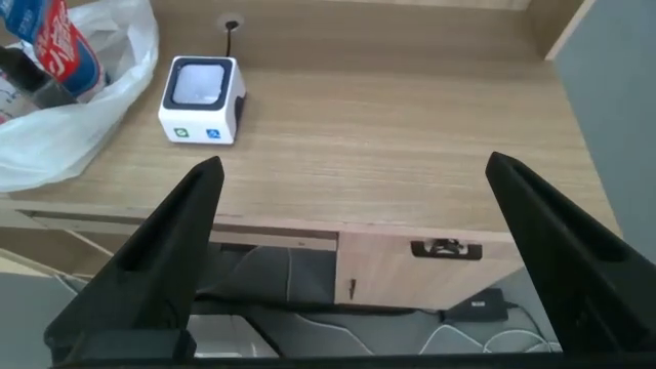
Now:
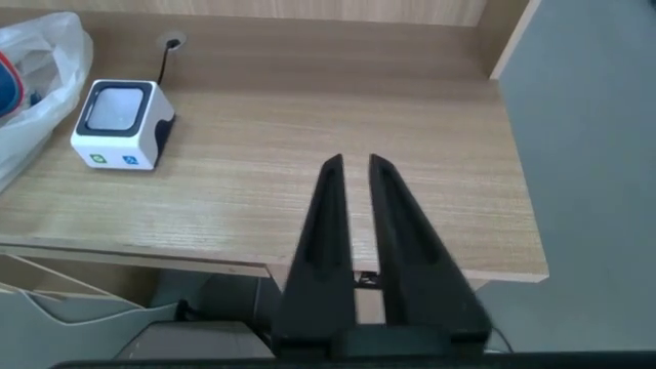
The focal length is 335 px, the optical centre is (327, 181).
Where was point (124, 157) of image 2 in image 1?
[208, 131]
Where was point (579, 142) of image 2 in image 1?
[597, 131]
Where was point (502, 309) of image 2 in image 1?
[528, 291]
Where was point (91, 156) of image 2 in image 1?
[175, 130]
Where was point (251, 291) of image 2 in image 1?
[284, 273]
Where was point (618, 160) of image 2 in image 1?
[636, 148]
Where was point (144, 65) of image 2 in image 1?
[207, 45]
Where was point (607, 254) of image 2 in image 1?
[628, 239]
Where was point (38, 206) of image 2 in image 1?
[126, 178]
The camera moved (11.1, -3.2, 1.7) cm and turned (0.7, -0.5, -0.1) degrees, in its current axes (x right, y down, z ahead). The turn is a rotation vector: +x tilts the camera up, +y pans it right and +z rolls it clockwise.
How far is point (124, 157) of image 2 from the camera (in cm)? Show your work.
Match in image 1: (208, 131)
Lens distortion: small
With the camera's turn undone = (208, 131) rotated by (-0.7, 0.5, 0.1) degrees = (212, 135)
Shift in x = 212 − 124 = 88 px
Pixels from centre = 212 − 327 = -115 px
Depth = (focal length × move right − pixels from centre × move ahead) / shift = (335 × 11.1 − (-115) × 1.7) / 88 = (3718.5 − (-195.5)) / 88 = 3914 / 88 = 44.5 cm
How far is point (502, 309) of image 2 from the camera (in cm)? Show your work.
Match in image 1: (528, 291)
Lens distortion: small
With the camera's turn undone = (528, 291) rotated by (-0.7, 0.5, 0.1) degrees = (533, 297)
Shift in x = 533 − 502 = 31 px
Pixels from centre = 533 − 327 = 206 px
Depth = (focal length × move right − pixels from centre × move ahead) / shift = (335 × 11.1 − 206 × 1.7) / 31 = (3718.5 − 350.2) / 31 = 3368.3 / 31 = 108.7 cm
